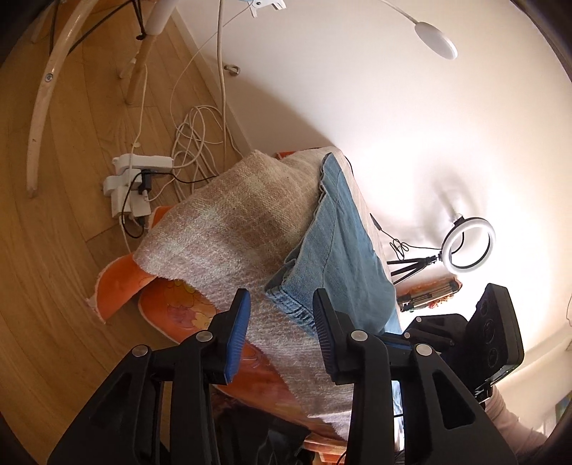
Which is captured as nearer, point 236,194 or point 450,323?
point 236,194

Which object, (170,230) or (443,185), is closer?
(170,230)

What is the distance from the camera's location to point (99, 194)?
0.309 m

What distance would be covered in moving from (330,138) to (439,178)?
423 millimetres

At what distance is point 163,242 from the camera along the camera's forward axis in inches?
5.63

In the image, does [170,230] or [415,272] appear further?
[415,272]

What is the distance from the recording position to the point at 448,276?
2.450ft

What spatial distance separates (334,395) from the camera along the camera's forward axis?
0.226 meters

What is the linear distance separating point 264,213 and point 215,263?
0.060 m

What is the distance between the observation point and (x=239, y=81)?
68.4cm

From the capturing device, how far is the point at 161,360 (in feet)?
0.212

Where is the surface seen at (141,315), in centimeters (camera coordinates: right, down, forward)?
(-26.6, 14.8, 33.3)

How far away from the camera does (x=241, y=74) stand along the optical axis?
669 millimetres

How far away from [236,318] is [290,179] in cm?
12.2

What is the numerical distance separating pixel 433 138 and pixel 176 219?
2.605 feet

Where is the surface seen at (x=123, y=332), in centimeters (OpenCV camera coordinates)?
(-28.5, 17.0, 29.0)

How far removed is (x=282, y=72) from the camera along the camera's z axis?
62.7cm
